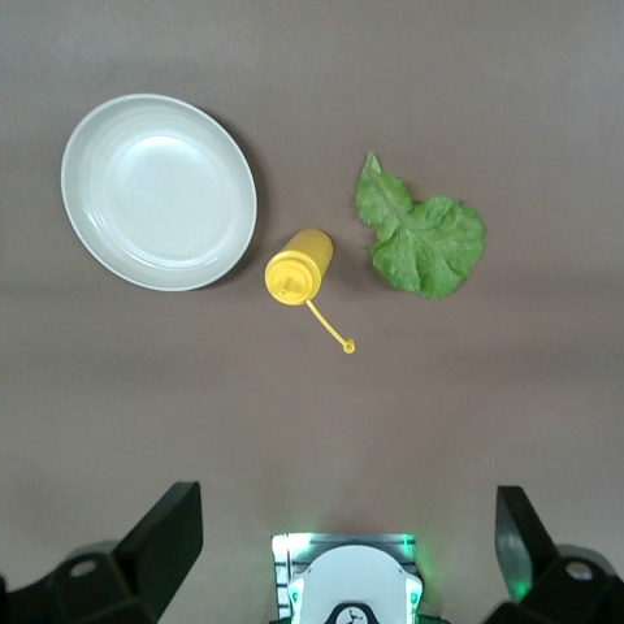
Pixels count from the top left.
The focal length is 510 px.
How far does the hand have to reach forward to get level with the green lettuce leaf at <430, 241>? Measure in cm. 39.5 centimeters
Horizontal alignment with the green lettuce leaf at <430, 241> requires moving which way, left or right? right
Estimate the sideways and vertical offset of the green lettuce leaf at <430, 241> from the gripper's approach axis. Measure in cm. right: 6.3 centimeters, up: 9.4 centimeters
